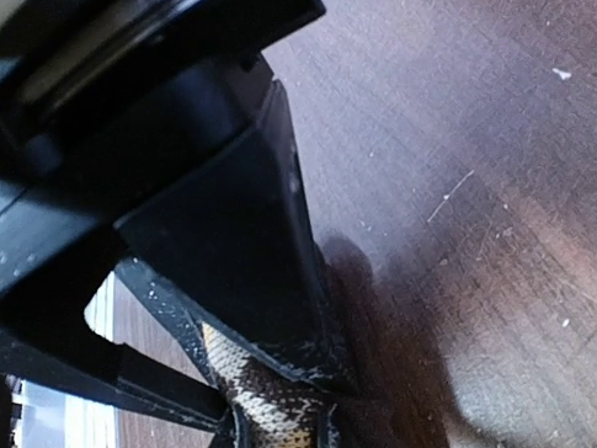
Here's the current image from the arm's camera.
(1) Which one is closer to the lens, the surface at [211, 310] or the surface at [511, 252], in this image?
A: the surface at [211, 310]
B: the surface at [511, 252]
Solution: A
(2) Which is farther from the spot the photo was taken from, the surface at [399, 35] or the surface at [380, 294]?
A: the surface at [399, 35]
B: the surface at [380, 294]
Solution: A
(3) Can you tell how far the surface at [302, 398] is from the camera?
A: 21 millimetres
B: 32 millimetres
C: 77 millimetres
D: 50 millimetres
Solution: C
(4) Depth estimate for the surface at [478, 415], please.
A: 55 millimetres
B: 78 millimetres
Solution: B
(5) Given 60 millimetres, is the surface at [5, 175] nearer the camera than that?
A: Yes
B: No
Solution: A
(6) What's the distance between the surface at [478, 415] and the surface at [5, 175]?
A: 404 millimetres
B: 830 millimetres
C: 196 millimetres
D: 95 millimetres
Solution: D
